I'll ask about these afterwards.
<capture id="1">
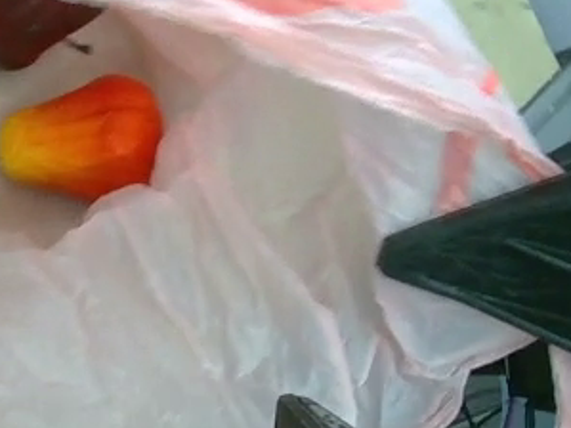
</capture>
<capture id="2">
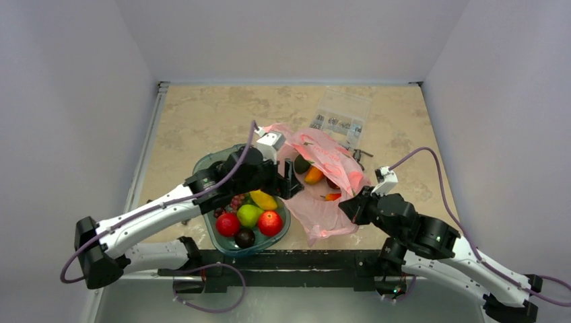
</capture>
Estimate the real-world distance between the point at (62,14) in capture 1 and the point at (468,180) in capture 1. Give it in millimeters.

181 millimetres

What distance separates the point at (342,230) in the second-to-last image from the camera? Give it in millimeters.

298 millimetres

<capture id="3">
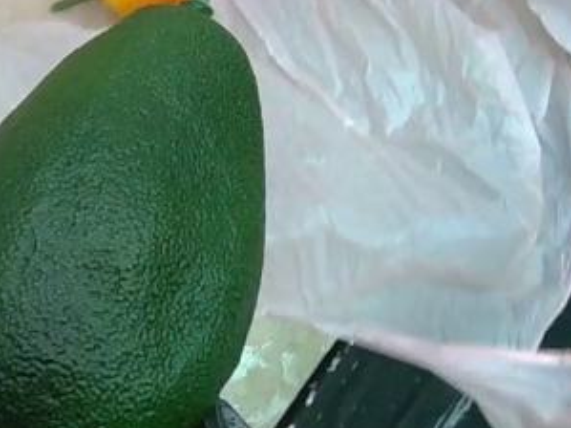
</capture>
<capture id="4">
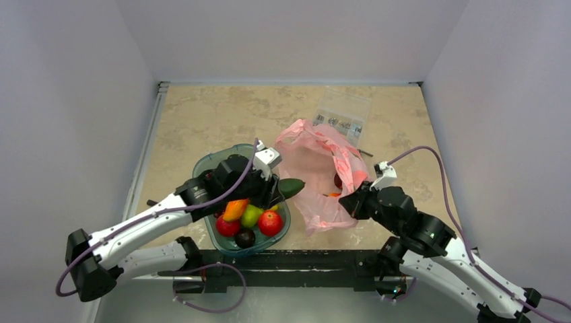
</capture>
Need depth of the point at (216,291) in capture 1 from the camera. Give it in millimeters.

304 millimetres

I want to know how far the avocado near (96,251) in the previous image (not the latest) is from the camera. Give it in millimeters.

113 millimetres

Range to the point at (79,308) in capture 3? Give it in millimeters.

111 millimetres

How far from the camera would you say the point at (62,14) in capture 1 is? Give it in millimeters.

336 millimetres

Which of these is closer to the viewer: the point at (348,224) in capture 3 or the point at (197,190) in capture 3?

the point at (197,190) in capture 3

